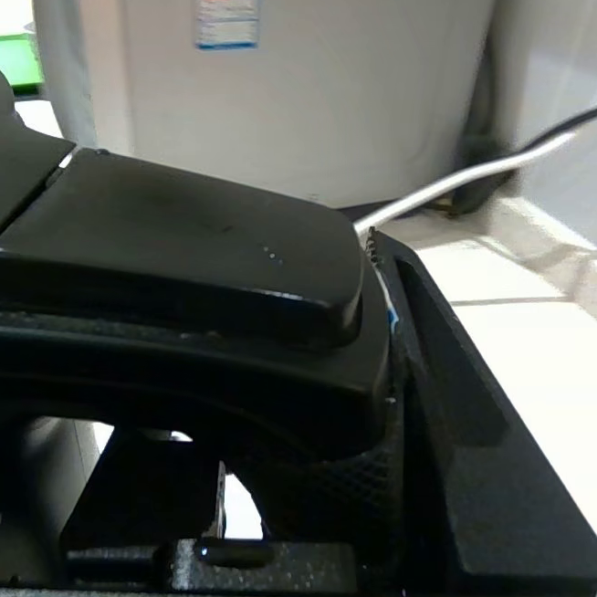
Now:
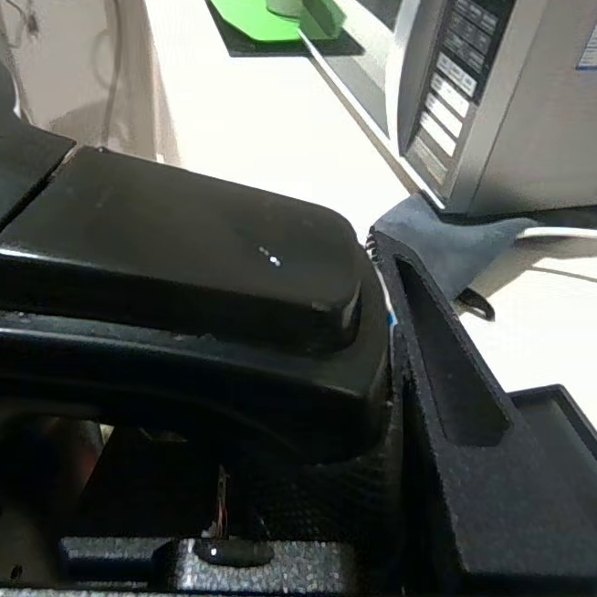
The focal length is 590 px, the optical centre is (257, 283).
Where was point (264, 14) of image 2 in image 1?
[24, 60]
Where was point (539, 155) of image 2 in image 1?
[208, 157]
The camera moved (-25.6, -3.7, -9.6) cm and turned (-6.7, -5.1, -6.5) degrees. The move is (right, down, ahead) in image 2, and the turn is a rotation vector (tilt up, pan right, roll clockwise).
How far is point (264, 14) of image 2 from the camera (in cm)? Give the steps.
In image 1: (24, 60)
Lens distortion: small
Corrected for the turn = (24, 60) rotated by (6.7, 5.1, 6.5) degrees = (103, -38)
Shift in x = 103 − 264 = -161 px
Pixels from centre = 103 − 257 = -154 px
Depth = (focal length × move right − pixels from centre × move ahead) ÷ shift = (590 × (-25.6) − (-154) × (-9.6)) ÷ (-161) = (-15104 − 1478.4) ÷ (-161) = -16582.4 ÷ (-161) = 103.0 cm
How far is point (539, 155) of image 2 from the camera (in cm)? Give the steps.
In image 1: (208, 157)
Lens distortion: small
Corrected for the turn = (208, 157) rotated by (6.7, 5.1, 6.5) degrees = (279, 81)
Shift in x = 279 − 539 = -260 px
Pixels from centre = 279 − 257 = 22 px
Depth = (focal length × move right − pixels from centre × move ahead) ÷ shift = (590 × (-25.6) − 22 × (-9.6)) ÷ (-260) = (-15104 − (-211.2)) ÷ (-260) = -14892.8 ÷ (-260) = 57.3 cm
